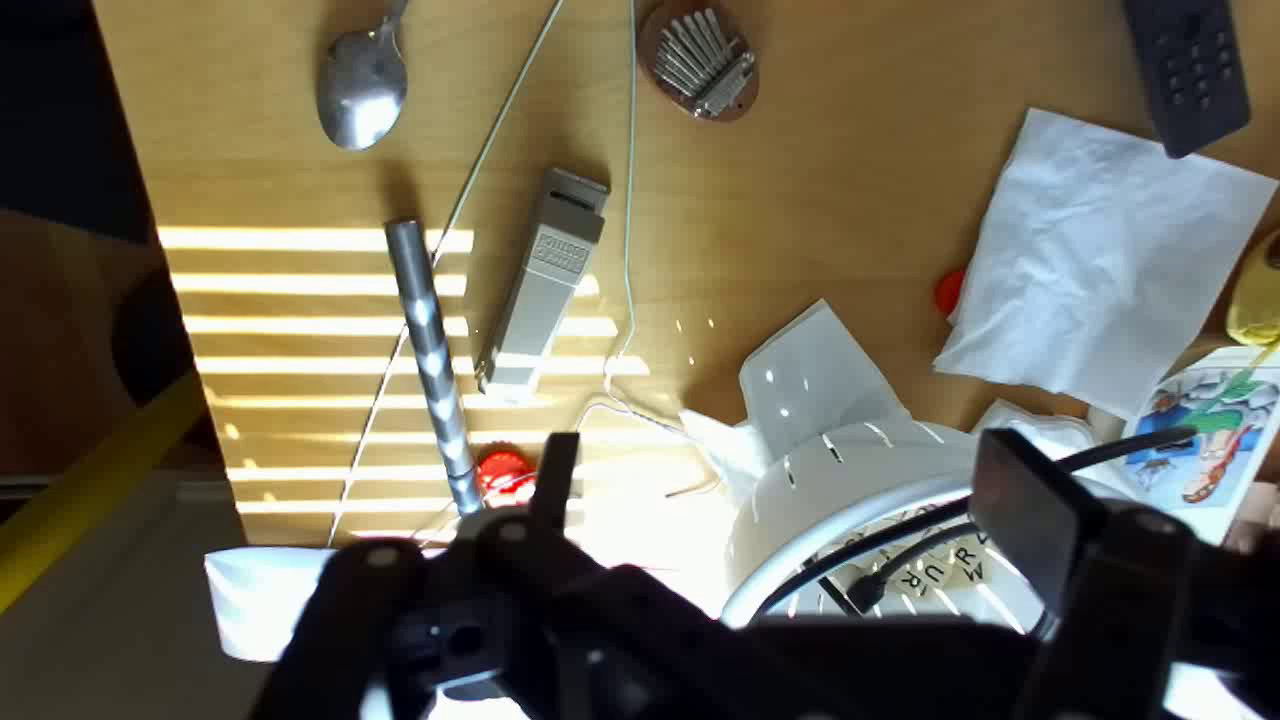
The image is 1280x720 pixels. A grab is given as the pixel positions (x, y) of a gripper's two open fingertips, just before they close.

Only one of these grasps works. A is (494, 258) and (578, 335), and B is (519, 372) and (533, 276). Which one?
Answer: A

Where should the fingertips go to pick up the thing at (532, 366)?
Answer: [[494, 280], [581, 313]]

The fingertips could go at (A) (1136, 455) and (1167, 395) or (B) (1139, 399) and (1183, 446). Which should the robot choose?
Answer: A

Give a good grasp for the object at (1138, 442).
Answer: [[1119, 462], [1170, 390]]

